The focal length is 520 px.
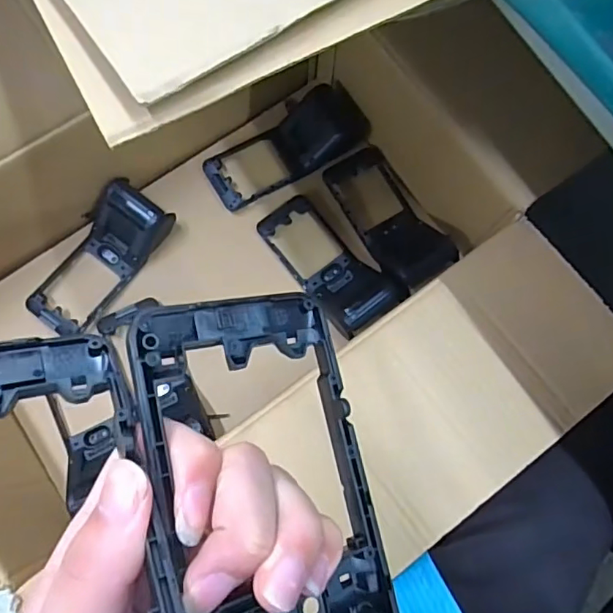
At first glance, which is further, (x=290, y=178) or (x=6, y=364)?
(x=290, y=178)

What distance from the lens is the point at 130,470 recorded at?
14.2 cm

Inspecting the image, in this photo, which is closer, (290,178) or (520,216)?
(520,216)

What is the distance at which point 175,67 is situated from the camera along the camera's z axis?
9.26 inches

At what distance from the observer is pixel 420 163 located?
0.593 meters

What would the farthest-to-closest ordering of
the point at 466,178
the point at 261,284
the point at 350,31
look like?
1. the point at 261,284
2. the point at 466,178
3. the point at 350,31

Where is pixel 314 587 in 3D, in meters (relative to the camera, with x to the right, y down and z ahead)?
(0.002, 0.083, 0.154)

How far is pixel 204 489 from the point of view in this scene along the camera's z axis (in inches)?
6.00

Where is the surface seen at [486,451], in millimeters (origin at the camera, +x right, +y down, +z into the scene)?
(144, 116, 415)

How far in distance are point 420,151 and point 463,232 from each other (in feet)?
0.338

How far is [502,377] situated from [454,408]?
0.048 metres

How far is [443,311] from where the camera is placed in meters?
0.442

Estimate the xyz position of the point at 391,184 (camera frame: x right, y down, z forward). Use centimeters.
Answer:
(10.4, -14.8, 63.5)

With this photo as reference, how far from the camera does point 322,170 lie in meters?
0.632

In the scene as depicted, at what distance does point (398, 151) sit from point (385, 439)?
353 mm

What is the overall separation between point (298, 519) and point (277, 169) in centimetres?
53.3

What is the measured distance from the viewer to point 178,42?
0.785ft

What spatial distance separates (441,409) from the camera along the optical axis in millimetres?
424

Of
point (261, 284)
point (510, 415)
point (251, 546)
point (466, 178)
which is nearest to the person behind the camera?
point (251, 546)

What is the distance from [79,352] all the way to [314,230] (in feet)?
1.519

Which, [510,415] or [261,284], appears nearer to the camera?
[510,415]

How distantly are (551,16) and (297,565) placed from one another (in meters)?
0.287

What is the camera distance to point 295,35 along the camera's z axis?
254mm
